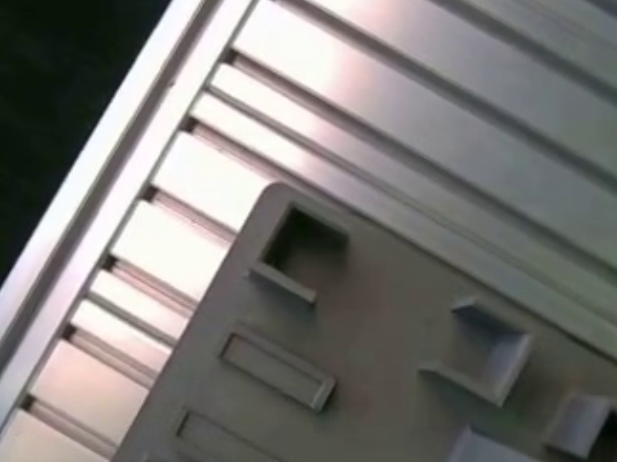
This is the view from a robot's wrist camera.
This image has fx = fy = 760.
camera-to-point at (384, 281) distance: 37 cm.
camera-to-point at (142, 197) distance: 38 cm.
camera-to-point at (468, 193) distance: 38 cm.
